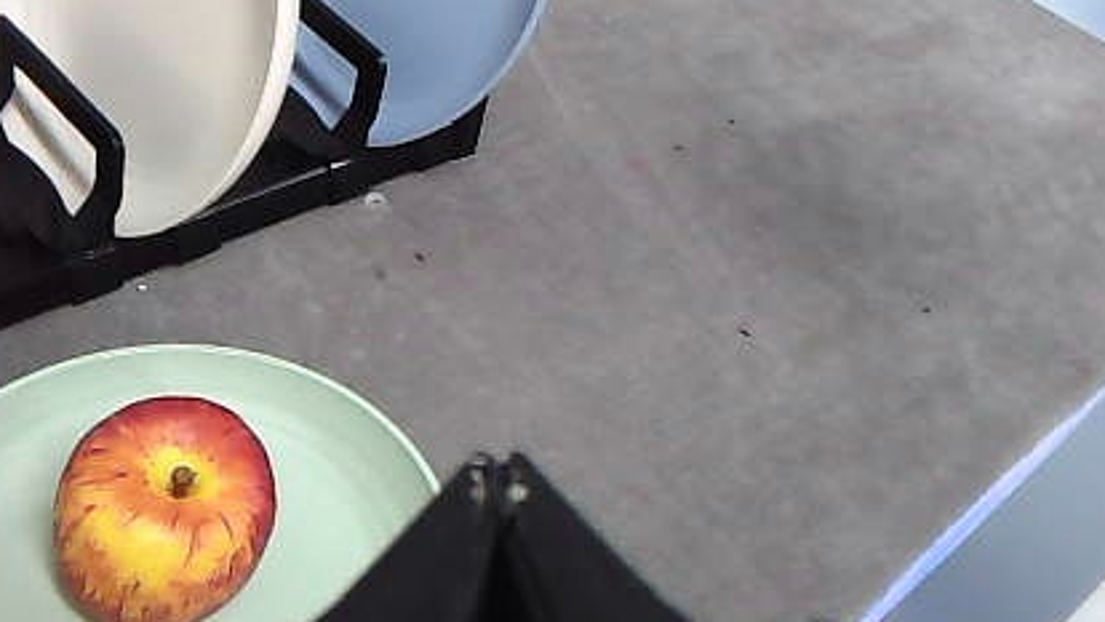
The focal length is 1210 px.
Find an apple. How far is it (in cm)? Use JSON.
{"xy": [166, 495], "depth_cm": 38.7}
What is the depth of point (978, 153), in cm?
76.7
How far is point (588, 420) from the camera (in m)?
0.54
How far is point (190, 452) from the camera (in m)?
0.40
